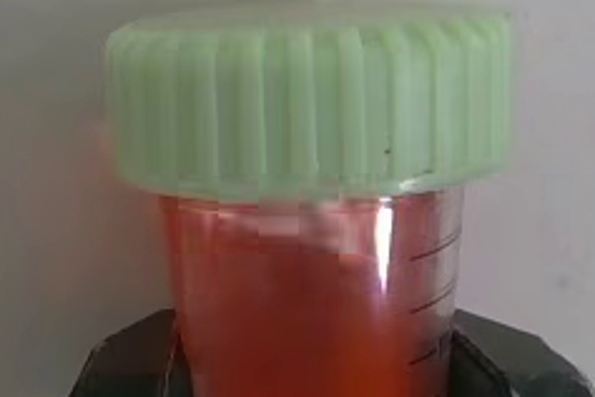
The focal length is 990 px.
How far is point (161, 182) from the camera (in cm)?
7.9
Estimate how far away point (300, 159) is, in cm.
7.5
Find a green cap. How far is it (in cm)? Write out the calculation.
Position in the image: (277, 101)
Opposite edges: (108, 107), (507, 91)
Apparent size = sqrt((507 - 108)**2 + (107 - 91)**2) = 399 px
True size ~ 3.3 cm
Depth = focal length * true size / apparent size = 990 * 3.3 / 399 = 8.2 cm
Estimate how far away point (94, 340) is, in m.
0.105
